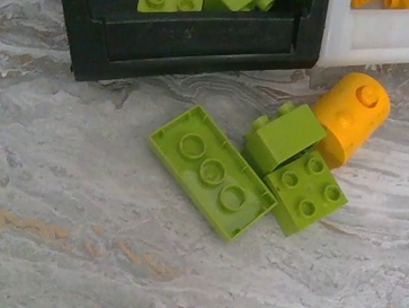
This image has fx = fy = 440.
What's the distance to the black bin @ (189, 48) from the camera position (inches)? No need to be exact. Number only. 8
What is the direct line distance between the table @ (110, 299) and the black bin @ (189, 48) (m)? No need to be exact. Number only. 0.12
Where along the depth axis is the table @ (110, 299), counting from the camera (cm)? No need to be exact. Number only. 20
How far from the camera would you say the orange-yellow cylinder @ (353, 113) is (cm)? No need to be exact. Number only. 22
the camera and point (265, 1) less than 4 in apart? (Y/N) N
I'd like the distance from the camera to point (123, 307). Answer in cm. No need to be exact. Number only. 20
